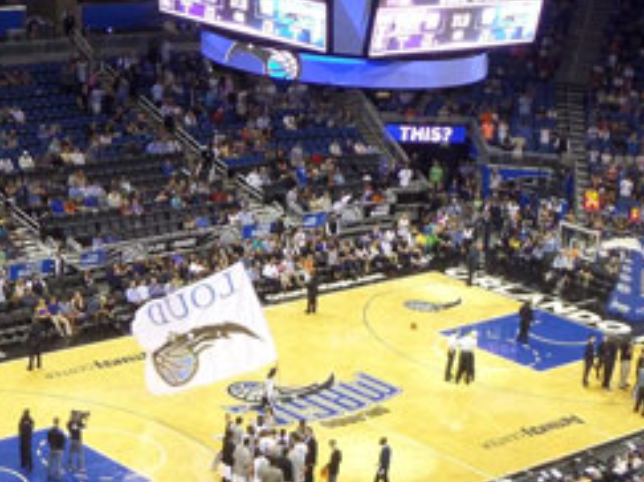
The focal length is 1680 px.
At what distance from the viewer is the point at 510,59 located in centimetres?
5651

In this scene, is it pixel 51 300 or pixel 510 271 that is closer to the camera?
pixel 51 300

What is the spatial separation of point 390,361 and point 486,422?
12.7 feet

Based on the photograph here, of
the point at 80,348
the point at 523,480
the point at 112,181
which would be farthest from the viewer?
the point at 112,181

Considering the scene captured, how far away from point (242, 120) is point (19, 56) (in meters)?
6.74

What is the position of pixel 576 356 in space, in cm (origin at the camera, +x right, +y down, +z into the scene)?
(597, 271, 3972)

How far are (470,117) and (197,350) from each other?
2672 centimetres

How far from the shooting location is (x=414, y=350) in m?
39.1

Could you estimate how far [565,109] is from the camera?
54624mm

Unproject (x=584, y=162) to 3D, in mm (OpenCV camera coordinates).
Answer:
(8059, -2405, 51950)

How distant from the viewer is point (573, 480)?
30.4m

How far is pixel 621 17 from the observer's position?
5746 cm

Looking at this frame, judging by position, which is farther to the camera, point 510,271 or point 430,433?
point 510,271

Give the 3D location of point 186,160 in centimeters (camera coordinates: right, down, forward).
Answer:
(-381, -228, 4724)

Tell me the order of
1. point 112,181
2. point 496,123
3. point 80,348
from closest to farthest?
point 80,348 → point 112,181 → point 496,123

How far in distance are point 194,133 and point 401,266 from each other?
7.44m

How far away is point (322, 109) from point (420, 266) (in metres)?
7.97

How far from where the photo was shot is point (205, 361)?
27870mm

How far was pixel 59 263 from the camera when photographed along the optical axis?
133ft

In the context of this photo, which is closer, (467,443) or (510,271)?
(467,443)

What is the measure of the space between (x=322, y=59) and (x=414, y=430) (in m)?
8.75

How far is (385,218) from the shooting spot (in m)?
48.3

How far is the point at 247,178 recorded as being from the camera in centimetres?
4723
